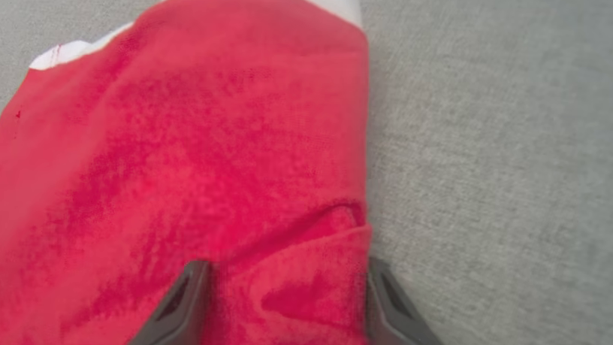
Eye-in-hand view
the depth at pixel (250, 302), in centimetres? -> The distance between the lens and pixel (250, 302) is 8.6 cm.
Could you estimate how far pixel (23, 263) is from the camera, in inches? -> Pixel (23, 263) is at a depth of 4.2 in.
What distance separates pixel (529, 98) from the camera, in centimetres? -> The distance between the lens and pixel (529, 98) is 10.8 cm.
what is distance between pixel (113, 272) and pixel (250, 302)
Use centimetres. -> Between pixel (113, 272) and pixel (250, 302), the distance is 4.4 cm.
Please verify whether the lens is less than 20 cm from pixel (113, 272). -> Yes.
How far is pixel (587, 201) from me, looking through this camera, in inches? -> In camera coordinates, pixel (587, 201) has a depth of 3.5 in.
